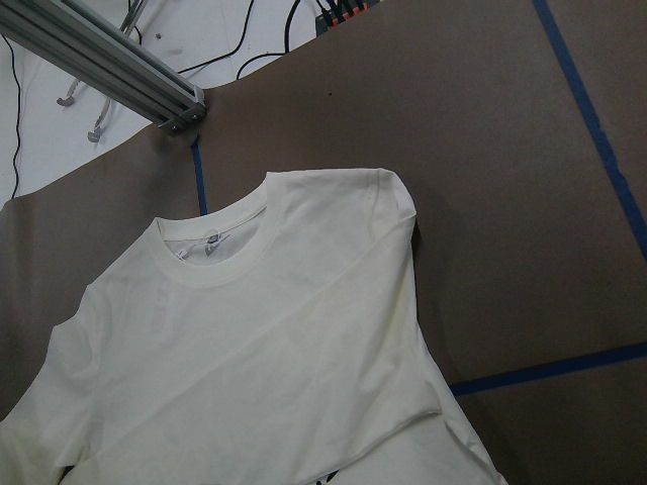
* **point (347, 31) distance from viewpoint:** 51.6 centimetres
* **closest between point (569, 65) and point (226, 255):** point (569, 65)
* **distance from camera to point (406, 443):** 39.0 centimetres
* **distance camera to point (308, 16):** 66.4 centimetres
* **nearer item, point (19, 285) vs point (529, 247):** point (529, 247)
